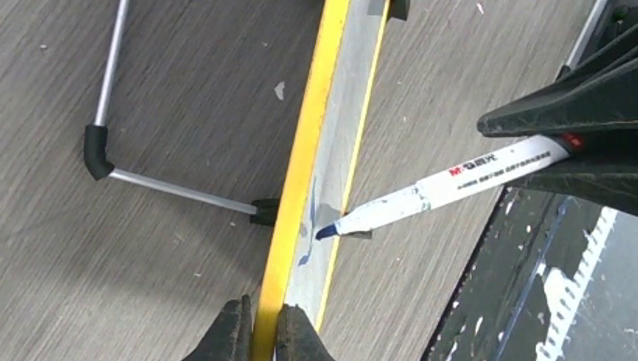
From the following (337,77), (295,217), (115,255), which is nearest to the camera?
(295,217)

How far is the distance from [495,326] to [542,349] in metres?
0.06

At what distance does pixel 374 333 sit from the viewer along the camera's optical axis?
392 millimetres

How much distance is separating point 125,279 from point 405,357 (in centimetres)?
20.3

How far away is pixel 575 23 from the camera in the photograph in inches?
20.67

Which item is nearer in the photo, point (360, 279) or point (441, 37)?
point (360, 279)

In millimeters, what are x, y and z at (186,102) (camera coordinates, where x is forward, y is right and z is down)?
(323, -71, -41)

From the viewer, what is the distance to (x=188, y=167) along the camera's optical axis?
1.057 feet

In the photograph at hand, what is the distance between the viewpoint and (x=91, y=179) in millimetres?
292

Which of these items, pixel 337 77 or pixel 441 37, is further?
pixel 441 37

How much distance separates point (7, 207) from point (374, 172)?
0.22m

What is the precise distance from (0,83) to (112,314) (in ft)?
0.40

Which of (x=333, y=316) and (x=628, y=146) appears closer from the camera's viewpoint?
(x=628, y=146)

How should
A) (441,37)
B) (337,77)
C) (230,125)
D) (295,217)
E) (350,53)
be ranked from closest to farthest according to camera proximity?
(295,217), (337,77), (350,53), (230,125), (441,37)

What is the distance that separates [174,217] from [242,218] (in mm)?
41

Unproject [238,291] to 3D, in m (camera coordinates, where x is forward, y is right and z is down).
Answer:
(0.336, -0.046, 0.063)

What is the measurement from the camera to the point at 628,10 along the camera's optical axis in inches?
21.50

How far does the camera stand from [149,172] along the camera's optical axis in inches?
12.16

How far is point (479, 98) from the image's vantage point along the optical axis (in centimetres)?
45.6

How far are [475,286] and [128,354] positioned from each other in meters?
0.26

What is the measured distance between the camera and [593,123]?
177mm

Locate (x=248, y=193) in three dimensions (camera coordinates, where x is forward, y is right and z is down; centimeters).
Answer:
(34.2, -4.0, 0.8)

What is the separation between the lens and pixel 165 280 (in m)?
0.31
